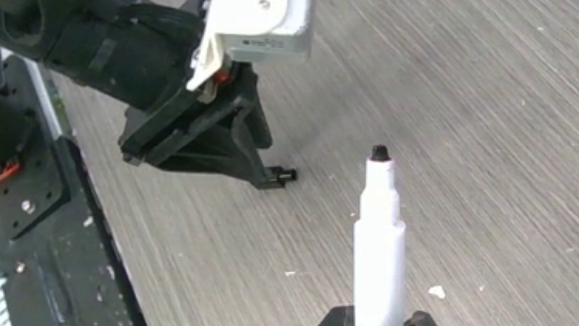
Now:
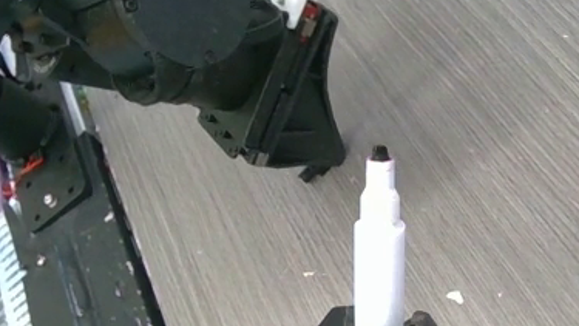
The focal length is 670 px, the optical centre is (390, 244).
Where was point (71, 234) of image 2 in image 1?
[51, 239]
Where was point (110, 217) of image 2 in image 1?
[89, 221]
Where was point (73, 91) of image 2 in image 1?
[48, 94]
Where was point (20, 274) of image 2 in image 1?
[0, 281]
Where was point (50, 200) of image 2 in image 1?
[28, 206]
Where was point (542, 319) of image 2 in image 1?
[524, 311]
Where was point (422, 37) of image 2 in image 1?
[397, 33]
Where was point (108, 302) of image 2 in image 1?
[90, 307]
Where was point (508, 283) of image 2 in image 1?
[489, 276]
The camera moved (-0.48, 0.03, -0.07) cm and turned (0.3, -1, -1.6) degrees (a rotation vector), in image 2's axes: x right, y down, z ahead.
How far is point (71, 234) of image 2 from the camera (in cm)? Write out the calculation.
Same point in image 1: (51, 239)
Lens distortion: small
With the camera's turn undone = (51, 239) rotated by (-0.3, 1, 1.6) degrees = (66, 233)
Parallax in x = 66 - 71 = -5 px, too small to triangulate
Estimated depth ≈ 55.4 cm
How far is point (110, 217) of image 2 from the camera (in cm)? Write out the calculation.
Same point in image 1: (89, 221)
Lens distortion: small
With the camera's turn undone = (89, 221) rotated by (-0.3, 1, 1.6) degrees = (104, 217)
Parallax in x = 104 - 110 = -6 px, too small to triangulate
Estimated depth ≈ 54.3 cm
